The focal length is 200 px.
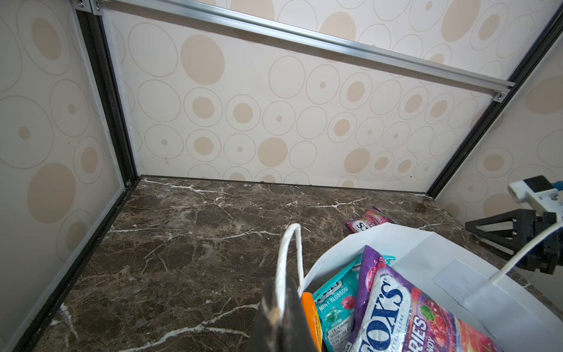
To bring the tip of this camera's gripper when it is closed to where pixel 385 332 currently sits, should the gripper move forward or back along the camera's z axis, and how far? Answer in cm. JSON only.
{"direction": "forward", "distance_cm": 8.0}

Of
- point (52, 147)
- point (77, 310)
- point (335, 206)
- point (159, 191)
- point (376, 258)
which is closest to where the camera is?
point (376, 258)

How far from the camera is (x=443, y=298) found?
22.0cm

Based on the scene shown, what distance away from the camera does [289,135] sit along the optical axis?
65.4 cm

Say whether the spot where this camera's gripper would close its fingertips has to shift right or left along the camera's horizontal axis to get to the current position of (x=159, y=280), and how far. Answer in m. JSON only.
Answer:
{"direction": "left", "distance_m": 0.229}

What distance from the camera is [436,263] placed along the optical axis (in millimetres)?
223

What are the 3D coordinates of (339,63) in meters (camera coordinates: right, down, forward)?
(0.172, -0.300, 0.557)

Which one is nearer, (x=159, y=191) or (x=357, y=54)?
(x=357, y=54)

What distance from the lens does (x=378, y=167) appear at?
79.1 centimetres

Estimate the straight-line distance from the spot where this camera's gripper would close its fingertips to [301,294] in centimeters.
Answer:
9.5

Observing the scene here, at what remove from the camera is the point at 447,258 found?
21.6cm

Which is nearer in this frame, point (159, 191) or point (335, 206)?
point (159, 191)

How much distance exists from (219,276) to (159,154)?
40.9 centimetres

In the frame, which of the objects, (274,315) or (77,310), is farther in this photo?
(77,310)

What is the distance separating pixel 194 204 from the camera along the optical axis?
54.6 centimetres

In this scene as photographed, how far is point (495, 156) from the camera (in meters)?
0.71

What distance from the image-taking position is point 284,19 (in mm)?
480

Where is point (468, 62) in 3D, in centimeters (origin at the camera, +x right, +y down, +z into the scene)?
(59.5, -33.5, 61.3)

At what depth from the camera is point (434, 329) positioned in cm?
17.7

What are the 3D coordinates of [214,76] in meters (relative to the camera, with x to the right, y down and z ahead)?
(-0.172, -0.248, 0.522)

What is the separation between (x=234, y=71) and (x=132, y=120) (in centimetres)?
31.0

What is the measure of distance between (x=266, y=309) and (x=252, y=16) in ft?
1.77

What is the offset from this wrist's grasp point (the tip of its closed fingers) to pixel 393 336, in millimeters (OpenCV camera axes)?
(101, 80, 77)

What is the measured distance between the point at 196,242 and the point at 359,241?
14.70 inches

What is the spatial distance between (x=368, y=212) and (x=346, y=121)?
0.944ft

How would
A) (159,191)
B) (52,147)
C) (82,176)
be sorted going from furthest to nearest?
(159,191), (82,176), (52,147)

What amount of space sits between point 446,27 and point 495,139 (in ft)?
1.48
